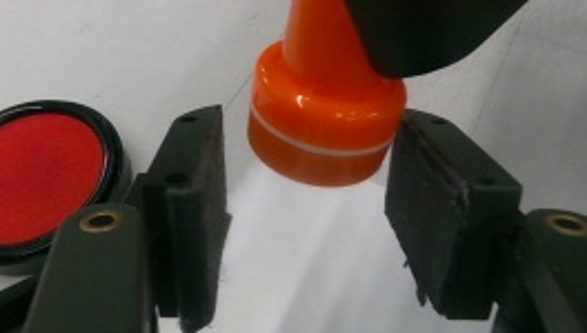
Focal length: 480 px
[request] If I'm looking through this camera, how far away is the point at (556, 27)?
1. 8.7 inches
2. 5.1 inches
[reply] 1
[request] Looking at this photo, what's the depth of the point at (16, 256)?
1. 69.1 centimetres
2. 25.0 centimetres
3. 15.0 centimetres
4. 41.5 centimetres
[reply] 3
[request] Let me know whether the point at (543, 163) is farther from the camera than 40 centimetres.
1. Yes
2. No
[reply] 2
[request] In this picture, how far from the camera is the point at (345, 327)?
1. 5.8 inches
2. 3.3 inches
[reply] 1
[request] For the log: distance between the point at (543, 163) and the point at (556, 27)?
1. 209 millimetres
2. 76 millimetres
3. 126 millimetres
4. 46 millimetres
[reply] 2
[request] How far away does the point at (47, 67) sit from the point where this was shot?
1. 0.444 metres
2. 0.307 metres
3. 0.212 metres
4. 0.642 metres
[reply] 3
